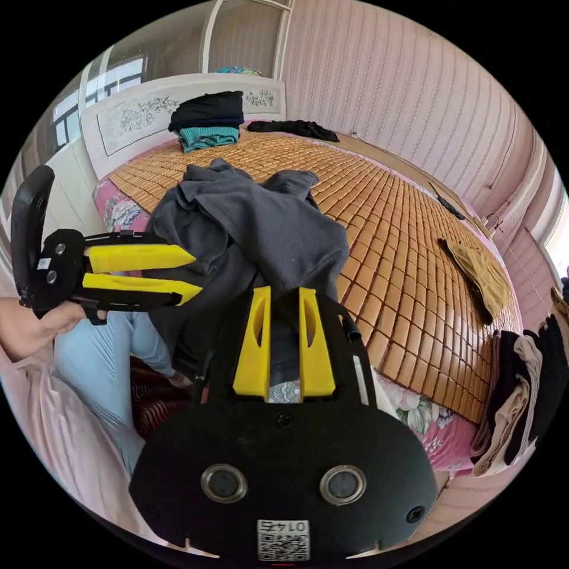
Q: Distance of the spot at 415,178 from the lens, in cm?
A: about 62 centimetres
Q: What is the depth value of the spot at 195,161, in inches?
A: about 15 inches
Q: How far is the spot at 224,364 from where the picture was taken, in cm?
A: about 7 centimetres
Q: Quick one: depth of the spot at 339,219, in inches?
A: about 10 inches
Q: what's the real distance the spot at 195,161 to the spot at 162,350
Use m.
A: about 0.57 metres
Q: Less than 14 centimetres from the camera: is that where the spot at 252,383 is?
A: yes
